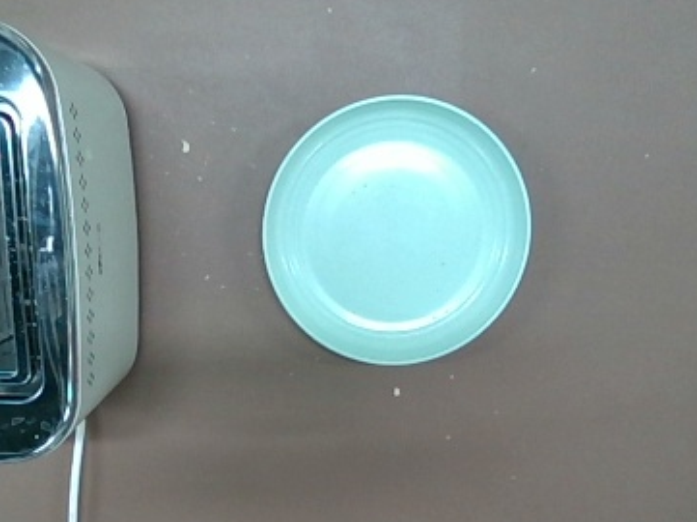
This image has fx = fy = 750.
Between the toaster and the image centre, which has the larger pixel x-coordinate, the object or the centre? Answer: The centre.
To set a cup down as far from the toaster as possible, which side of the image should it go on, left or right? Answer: Right.
